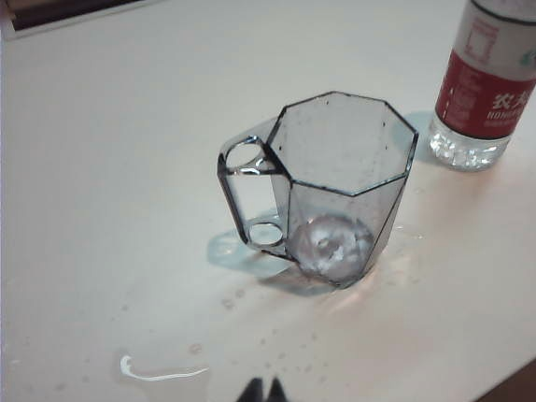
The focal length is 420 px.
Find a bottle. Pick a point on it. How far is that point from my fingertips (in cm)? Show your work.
Where the fingertips would meet: at (265, 395), depth ≈ 9.5 cm
Bottle: at (495, 84), depth ≈ 29.1 cm
Ahead = object depth - fingertip depth = 29.1 - 9.5 = 19.6 cm
Right of the fingertips ≈ 13.8 cm
Down from the fingertips ≈ -13.4 cm
Straight-line distance = sqrt(ahead^2 + right^2 + down^2) = sqrt(19.6^2 + 13.8^2 + (-13.4)^2) = 27.5 cm
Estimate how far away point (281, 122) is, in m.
0.236
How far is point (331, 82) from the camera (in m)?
0.433
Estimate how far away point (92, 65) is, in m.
0.452
